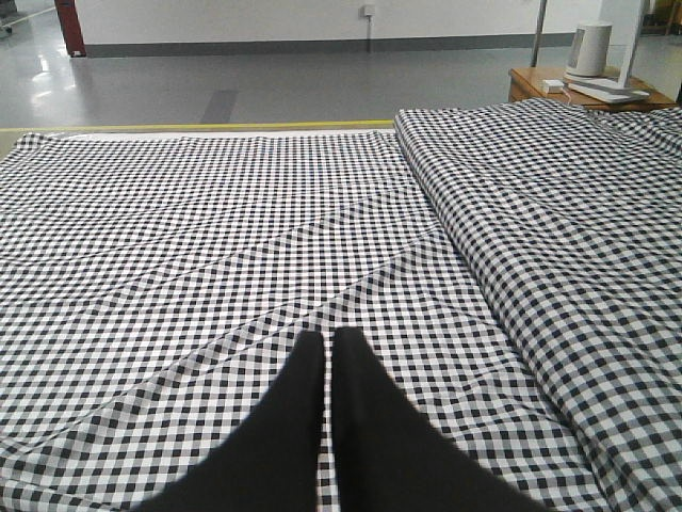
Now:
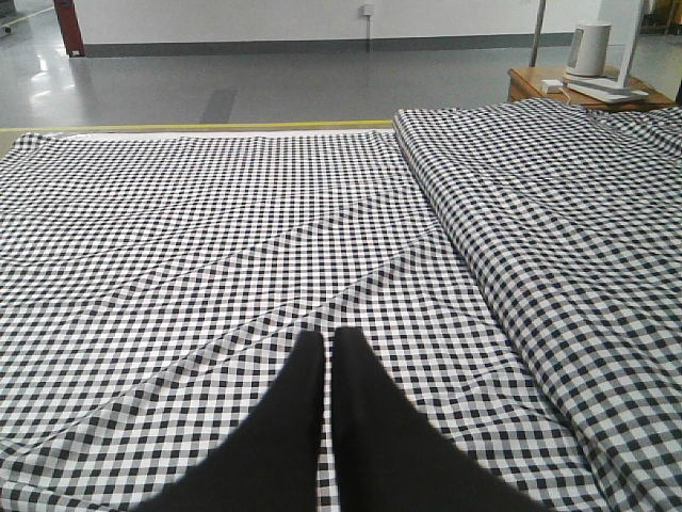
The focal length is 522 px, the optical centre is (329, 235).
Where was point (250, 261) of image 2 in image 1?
[252, 261]
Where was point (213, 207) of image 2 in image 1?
[214, 207]
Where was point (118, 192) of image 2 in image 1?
[120, 192]
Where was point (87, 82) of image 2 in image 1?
[89, 82]
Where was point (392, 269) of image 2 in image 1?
[393, 269]
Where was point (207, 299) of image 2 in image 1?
[208, 299]
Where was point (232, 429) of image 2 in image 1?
[233, 428]
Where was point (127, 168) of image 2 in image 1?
[128, 168]
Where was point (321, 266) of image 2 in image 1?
[322, 266]
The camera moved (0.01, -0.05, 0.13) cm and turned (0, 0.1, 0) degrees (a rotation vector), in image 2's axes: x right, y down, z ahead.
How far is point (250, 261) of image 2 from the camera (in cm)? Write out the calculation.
In image 1: (252, 261)
Lens distortion: small
With the camera's turn undone = (252, 261) rotated by (0, -0.1, 0) degrees = (251, 261)
Shift in x = 251 - 250 = 1 px, too small to triangulate
Estimated depth ~ 91.7 cm
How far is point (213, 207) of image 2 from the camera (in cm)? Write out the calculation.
In image 1: (214, 207)
Lens distortion: small
With the camera's turn undone = (214, 207) rotated by (0, -0.1, 0) degrees = (213, 207)
Shift in x = 213 - 213 = 0 px, too small to triangulate
Estimated depth ~ 109.0 cm
